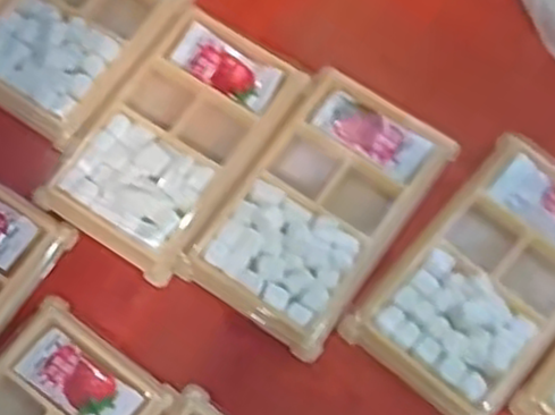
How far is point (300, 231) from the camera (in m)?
0.394
